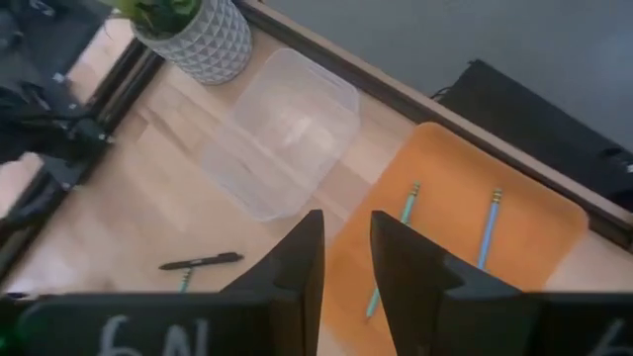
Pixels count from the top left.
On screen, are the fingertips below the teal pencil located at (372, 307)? No.
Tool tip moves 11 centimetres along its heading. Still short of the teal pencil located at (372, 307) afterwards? Yes.
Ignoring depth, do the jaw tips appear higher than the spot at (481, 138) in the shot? No.
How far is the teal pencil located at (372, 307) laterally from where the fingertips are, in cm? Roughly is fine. Right by 6 centimetres.
